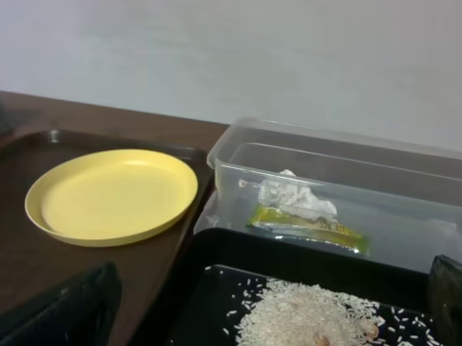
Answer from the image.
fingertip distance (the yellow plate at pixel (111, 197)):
338 mm.
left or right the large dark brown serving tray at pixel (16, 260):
Left.
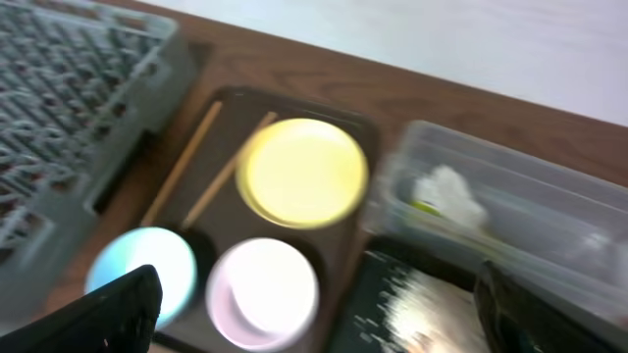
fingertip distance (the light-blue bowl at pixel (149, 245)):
378 mm.
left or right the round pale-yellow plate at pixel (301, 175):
Left.
